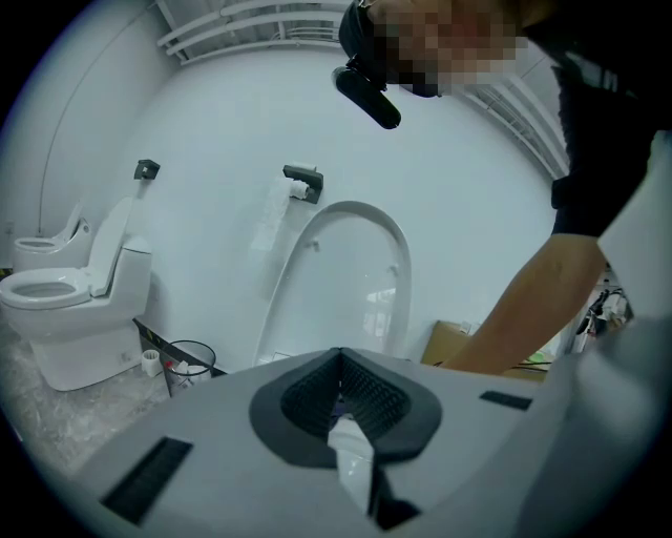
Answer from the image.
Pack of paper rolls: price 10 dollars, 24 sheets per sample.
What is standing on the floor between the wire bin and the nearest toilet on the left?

A white roll of paper is on the floor between them.

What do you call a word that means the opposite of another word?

An antonym

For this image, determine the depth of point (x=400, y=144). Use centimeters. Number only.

68.1

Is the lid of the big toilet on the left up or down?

It's up.

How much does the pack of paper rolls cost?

10 dollars

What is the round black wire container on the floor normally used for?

It is normally used for holding trash.

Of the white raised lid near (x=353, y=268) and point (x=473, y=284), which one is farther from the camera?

point (x=473, y=284)

